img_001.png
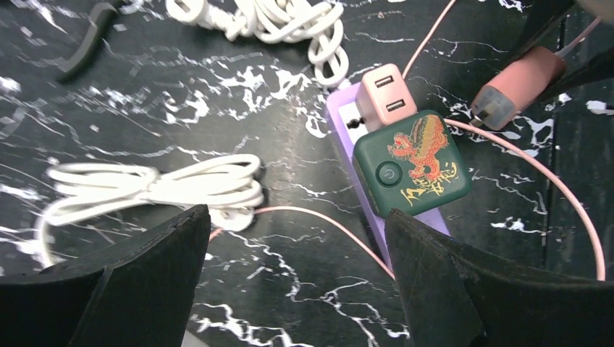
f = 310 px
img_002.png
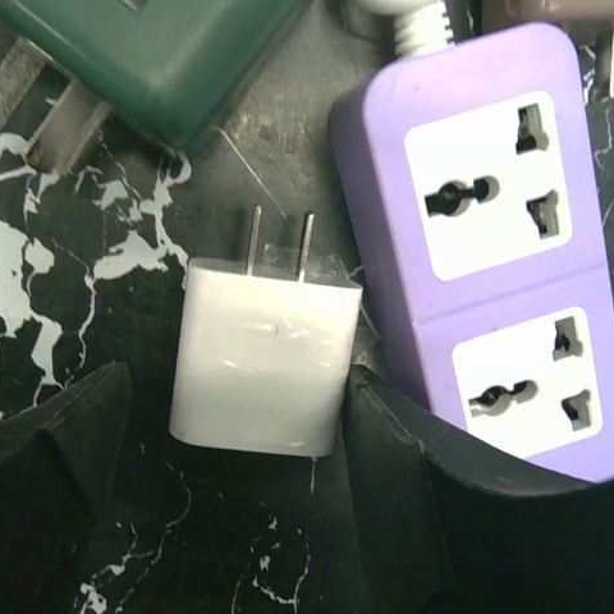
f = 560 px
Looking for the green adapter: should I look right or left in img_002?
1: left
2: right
1

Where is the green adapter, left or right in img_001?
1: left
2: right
2

